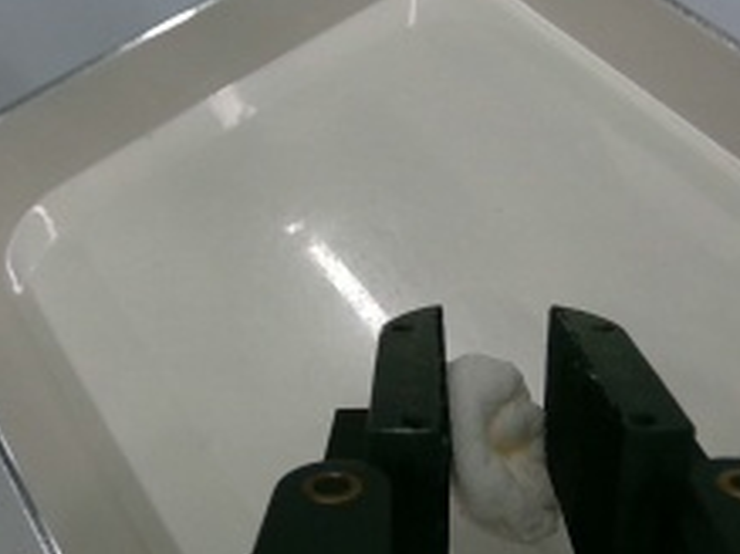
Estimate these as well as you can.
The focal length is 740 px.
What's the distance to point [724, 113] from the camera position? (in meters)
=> 0.15m.
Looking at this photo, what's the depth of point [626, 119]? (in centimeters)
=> 16cm.
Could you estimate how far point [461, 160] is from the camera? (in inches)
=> 6in.
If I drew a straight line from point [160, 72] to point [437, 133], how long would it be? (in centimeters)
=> 6cm.
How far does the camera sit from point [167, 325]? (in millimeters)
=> 146mm.
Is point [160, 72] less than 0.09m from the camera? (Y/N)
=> N.
